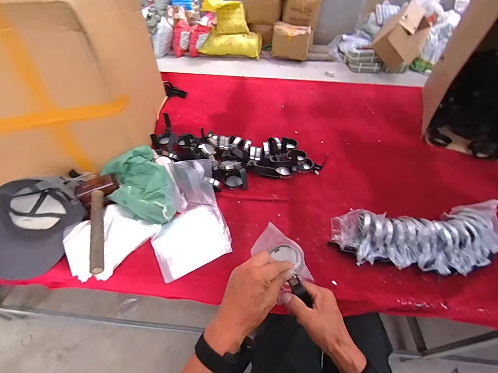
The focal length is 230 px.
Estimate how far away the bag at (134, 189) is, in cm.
60.9
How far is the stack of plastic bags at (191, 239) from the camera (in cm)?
59.1
